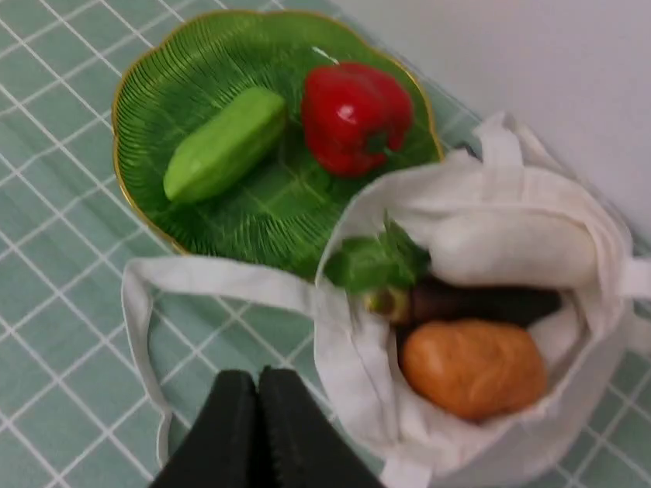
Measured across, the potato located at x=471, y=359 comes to 9 cm.
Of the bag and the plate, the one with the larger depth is the plate.
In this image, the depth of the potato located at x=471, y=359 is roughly 43 cm.
